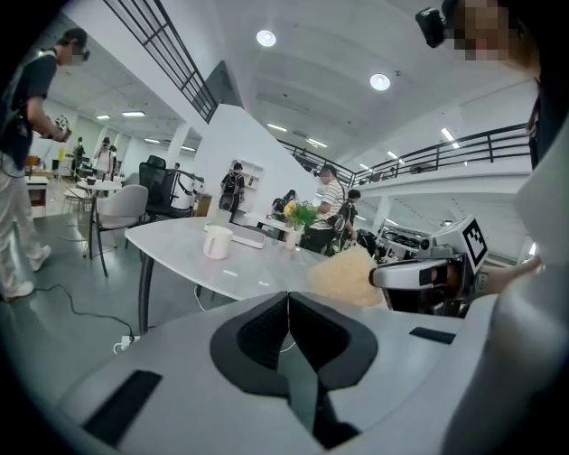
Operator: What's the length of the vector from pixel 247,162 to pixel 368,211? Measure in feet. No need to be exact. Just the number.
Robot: 14
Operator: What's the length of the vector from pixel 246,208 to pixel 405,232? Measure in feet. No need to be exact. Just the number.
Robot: 14
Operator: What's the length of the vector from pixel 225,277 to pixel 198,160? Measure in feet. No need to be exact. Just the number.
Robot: 14
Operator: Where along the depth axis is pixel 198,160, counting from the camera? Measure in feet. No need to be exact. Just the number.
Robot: 11
